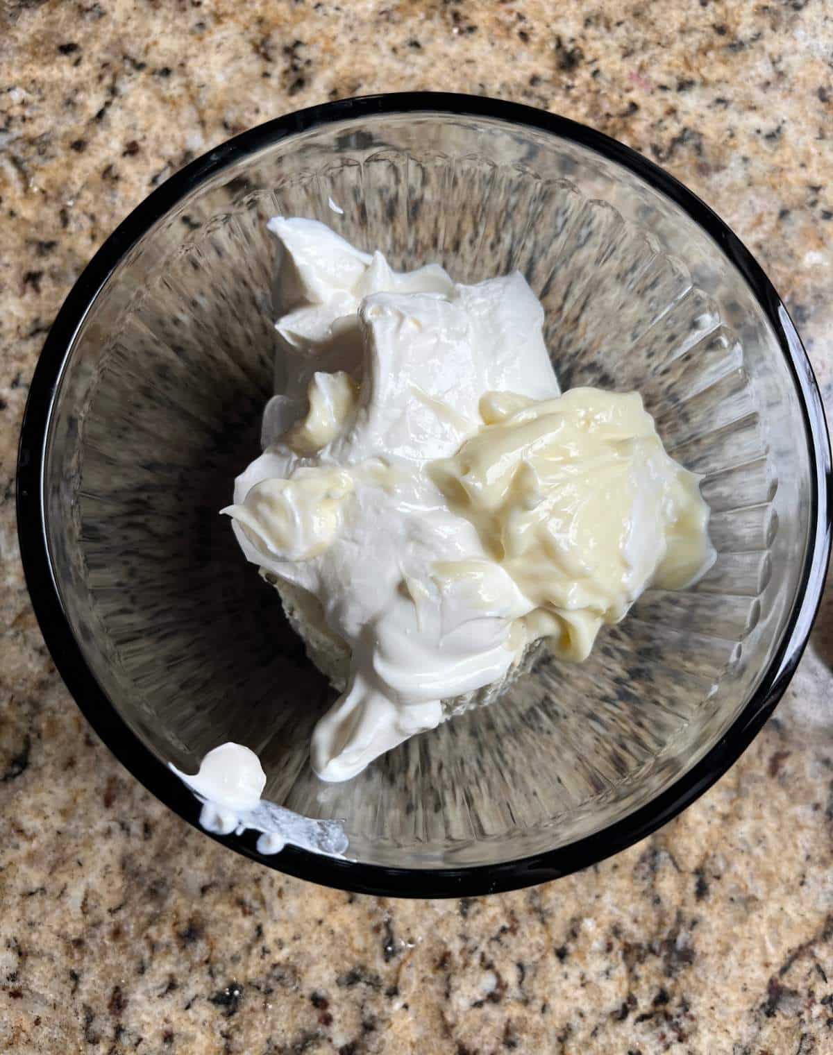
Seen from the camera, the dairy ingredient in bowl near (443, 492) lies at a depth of 36.6 centimeters.
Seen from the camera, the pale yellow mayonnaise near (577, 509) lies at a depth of 36.3 centimeters.
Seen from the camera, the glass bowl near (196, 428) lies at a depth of 42.5 centimeters.
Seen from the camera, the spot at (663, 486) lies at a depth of 38.6 centimeters.
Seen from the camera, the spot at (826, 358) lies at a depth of 45.8 centimeters.
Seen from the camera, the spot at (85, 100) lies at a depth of 46.8 centimeters.
